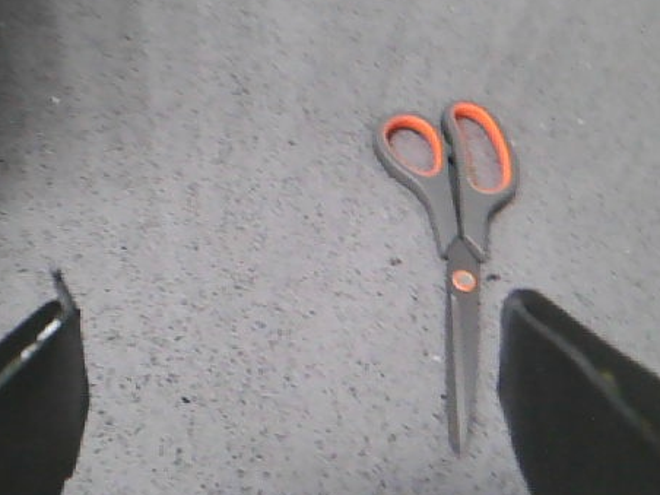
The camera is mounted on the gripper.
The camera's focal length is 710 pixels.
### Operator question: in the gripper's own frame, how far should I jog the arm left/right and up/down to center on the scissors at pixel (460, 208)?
The gripper should go 0.089 metres to the right and 0.090 metres down.

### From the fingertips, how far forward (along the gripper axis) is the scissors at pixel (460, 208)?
Looks like 0.241 metres.

